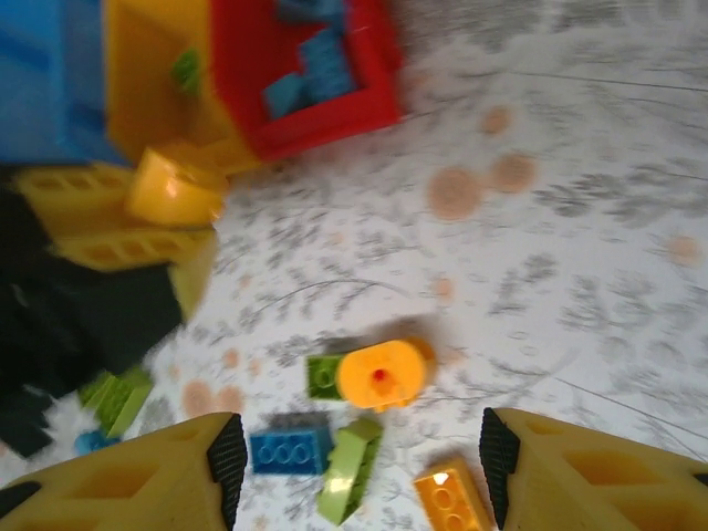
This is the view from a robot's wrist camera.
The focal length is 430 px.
### What depth would a depth sensor at the camera report for the surface at (158, 45)?
A: 83.4 cm
B: 40.7 cm
C: 9.7 cm
D: 19.8 cm
B

### What's the range from the camera to the surface at (32, 195)?
A: 16.0 cm
B: 8.5 cm
A

### Could you figure out which of the surface at (366, 121) and the surface at (153, 323) is farther away?
A: the surface at (153, 323)
B: the surface at (366, 121)
B

### How far away from the viewer does the surface at (64, 341) sit?
A: 25.0 cm
B: 8.9 cm
C: 14.9 cm
C

